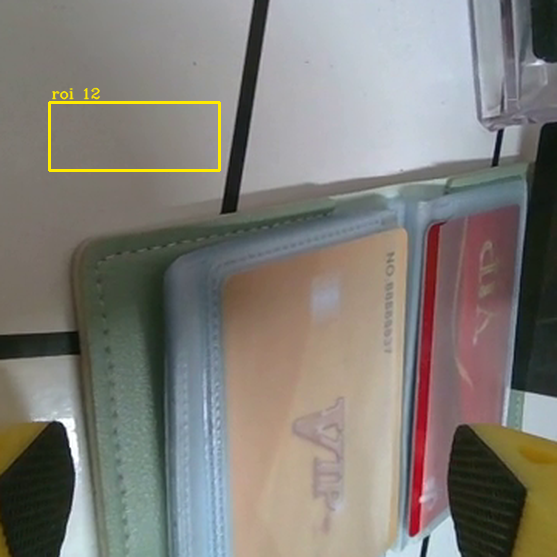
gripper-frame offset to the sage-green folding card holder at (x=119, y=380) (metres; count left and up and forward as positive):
+0.024, +0.003, +0.013
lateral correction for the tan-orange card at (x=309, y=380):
right
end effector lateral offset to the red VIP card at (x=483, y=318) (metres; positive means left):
-0.065
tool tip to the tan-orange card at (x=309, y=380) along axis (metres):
0.032
